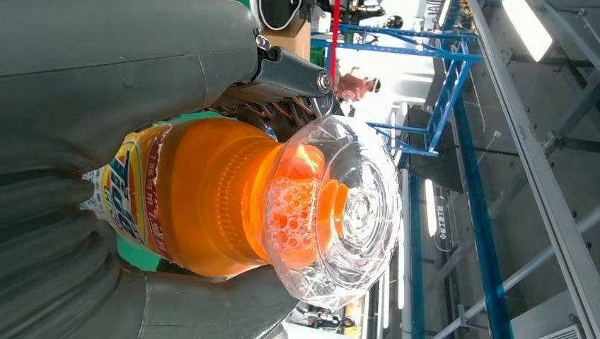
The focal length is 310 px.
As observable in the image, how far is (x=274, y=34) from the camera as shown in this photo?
3.013ft

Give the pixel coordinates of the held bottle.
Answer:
[206, 198]
